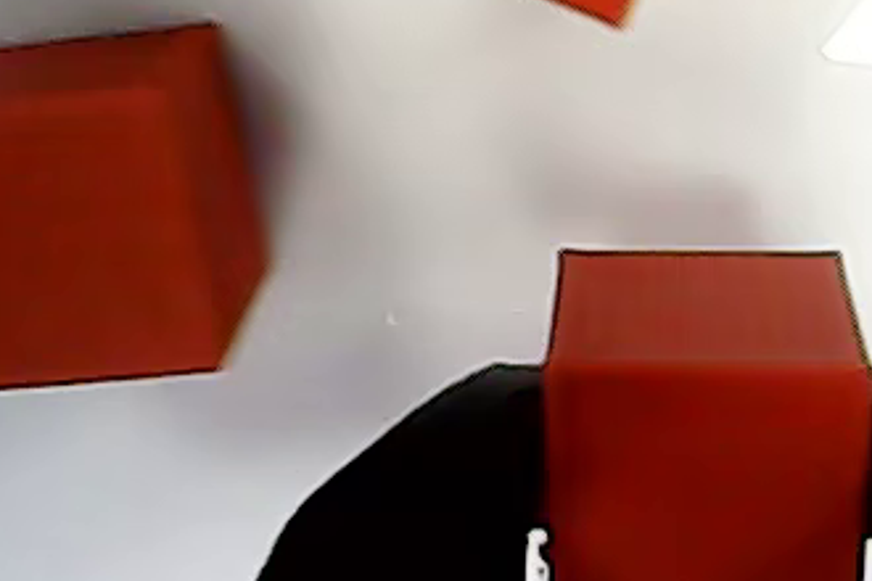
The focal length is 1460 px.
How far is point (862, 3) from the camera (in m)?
0.114
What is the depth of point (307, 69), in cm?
11.1
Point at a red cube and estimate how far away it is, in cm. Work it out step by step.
Position in the image: (712, 389)
Edge pixels: (545, 447), (868, 447)
Size in the image = 868 − 545 = 323 px
Physical size ≈ 2.1 cm
Depth = focal length × physical size ÷ size in the image = 1460 × 2.1 ÷ 323 = 9.5 cm
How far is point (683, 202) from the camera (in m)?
0.116
